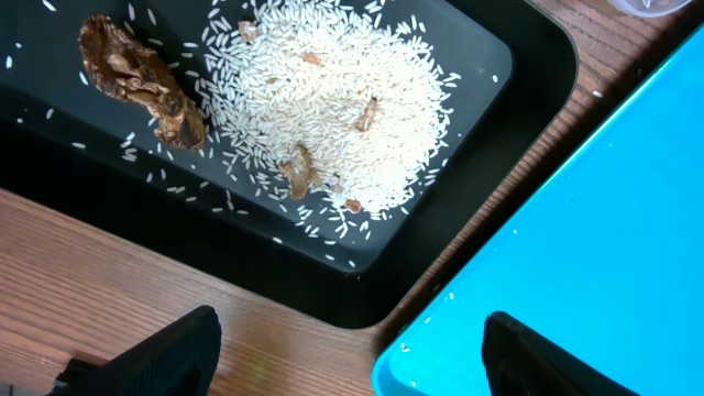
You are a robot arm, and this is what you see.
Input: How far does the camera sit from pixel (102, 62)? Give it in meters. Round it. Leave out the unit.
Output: 0.15
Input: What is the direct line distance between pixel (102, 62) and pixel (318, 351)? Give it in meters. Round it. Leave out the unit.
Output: 0.23
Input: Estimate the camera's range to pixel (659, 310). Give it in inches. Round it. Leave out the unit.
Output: 10
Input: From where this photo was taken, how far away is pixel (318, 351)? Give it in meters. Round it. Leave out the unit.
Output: 0.28
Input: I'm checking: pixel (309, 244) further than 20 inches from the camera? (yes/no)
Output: No.
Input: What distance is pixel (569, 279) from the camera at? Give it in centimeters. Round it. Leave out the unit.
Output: 25
